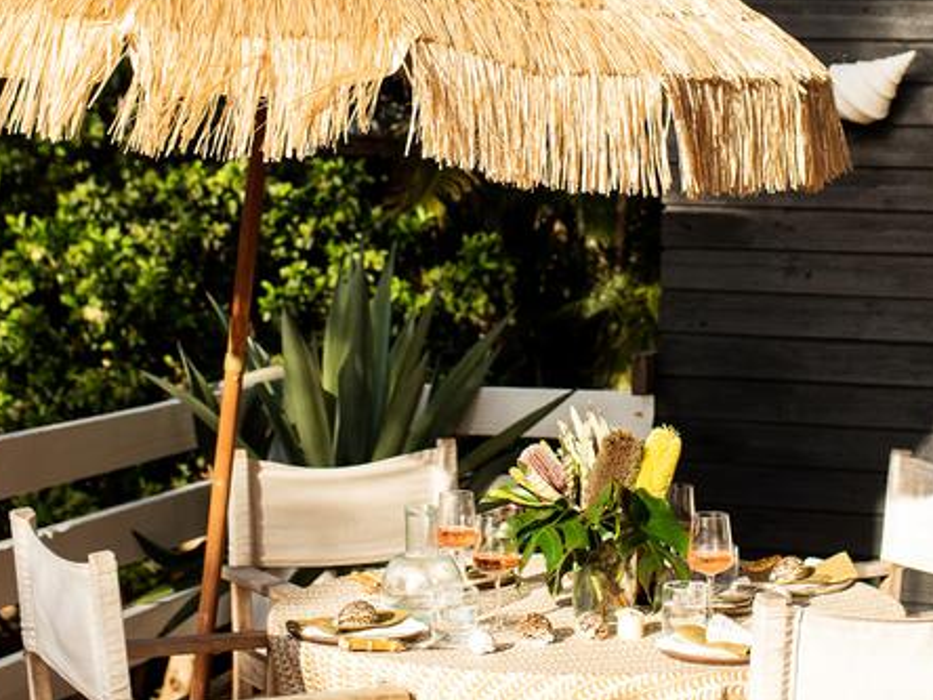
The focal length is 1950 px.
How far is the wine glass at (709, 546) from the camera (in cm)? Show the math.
Edges: (712, 511), (712, 582)
True size ≈ 13.9 cm
Apparent size = 582 - 511 = 71 px
Distance from the camera = focal length × true size / apparent size = 1950 × 13.9 / 71 = 381.8 cm
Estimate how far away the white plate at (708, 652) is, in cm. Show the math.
Edges: (657, 647), (749, 656)
True size ≈ 16.7 cm
Apparent size = √((749 - 657)² + (656 - 647)²) = 92 px
Distance from the camera = focal length × true size / apparent size = 1950 × 16.7 / 92 = 354.0 cm
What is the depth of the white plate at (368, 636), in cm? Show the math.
Edges: (288, 631), (428, 630)
True size ≈ 26.0 cm
Apparent size = √((428 - 288)² + (631 - 630)²) = 140 px
Distance from the camera = focal length × true size / apparent size = 1950 × 26.0 / 140 = 362.1 cm
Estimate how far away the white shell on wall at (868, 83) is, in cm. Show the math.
Edges: (828, 70), (918, 54)
True size ≈ 29.1 cm
Apparent size = √((918 - 828)² + (70 - 54)²) = 91 px
Distance from the camera = focal length × true size / apparent size = 1950 × 29.1 / 91 = 623.6 cm
